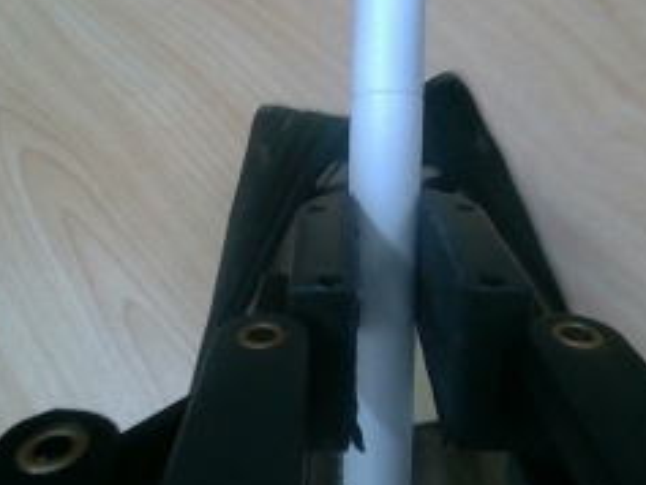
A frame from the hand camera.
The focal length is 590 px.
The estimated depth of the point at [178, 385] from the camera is 21 centimetres.
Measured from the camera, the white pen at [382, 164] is 10 centimetres away.
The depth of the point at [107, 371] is 21 centimetres.
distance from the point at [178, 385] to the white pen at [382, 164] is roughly 14 centimetres
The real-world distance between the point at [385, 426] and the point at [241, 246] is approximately 6 centimetres.
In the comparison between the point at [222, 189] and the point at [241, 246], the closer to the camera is the point at [241, 246].
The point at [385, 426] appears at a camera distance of 10 centimetres.
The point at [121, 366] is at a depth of 21 centimetres.
